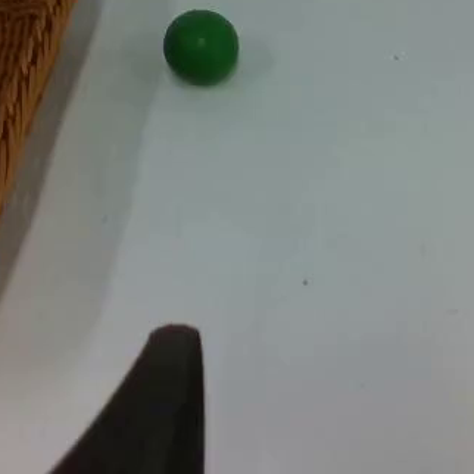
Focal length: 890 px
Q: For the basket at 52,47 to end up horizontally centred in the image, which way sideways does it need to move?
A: right
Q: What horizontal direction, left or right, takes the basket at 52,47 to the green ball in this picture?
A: right
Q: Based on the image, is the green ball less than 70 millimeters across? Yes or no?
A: yes
